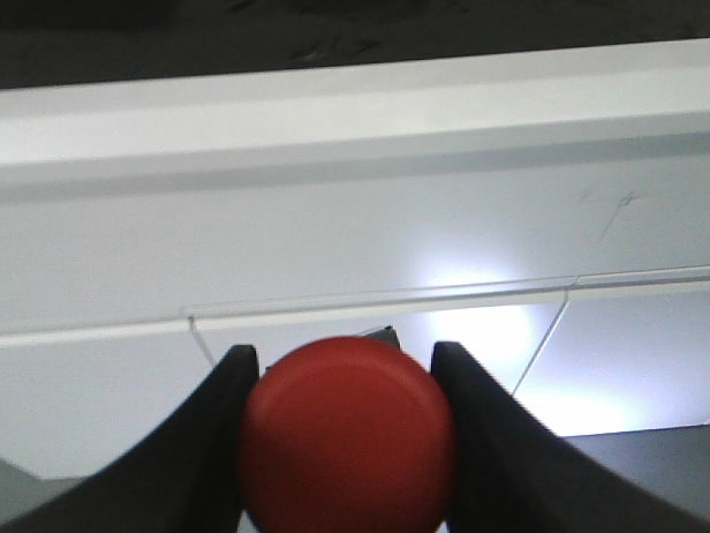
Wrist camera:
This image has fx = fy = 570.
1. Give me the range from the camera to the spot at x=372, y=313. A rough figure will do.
That's 54 centimetres.
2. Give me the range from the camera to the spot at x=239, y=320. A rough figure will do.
That's 53 centimetres.
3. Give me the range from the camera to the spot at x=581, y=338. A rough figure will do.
That's 67 centimetres.
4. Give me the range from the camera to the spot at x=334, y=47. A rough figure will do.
That's 41 centimetres.
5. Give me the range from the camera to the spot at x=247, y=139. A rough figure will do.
That's 33 centimetres.
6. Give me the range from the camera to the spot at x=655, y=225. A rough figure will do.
That's 48 centimetres.
